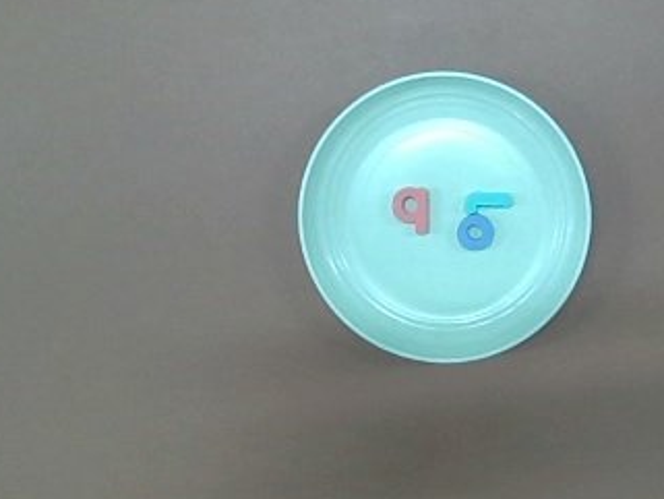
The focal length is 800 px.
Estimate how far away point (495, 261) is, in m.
0.561
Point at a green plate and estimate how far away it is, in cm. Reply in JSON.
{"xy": [445, 201], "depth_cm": 55.8}
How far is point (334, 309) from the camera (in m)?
0.548
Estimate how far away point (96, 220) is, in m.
0.572
